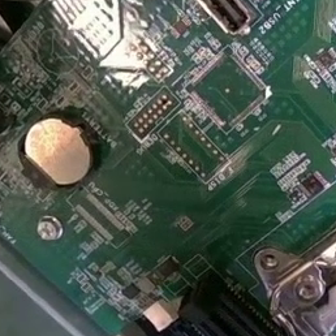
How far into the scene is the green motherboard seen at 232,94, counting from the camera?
142 millimeters
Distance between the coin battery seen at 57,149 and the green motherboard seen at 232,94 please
53 millimeters
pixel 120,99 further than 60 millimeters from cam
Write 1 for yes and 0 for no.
1
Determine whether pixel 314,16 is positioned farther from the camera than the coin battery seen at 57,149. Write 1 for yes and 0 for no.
0
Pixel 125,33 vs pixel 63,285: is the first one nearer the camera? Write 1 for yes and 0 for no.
1
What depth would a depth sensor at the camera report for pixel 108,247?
169 millimeters
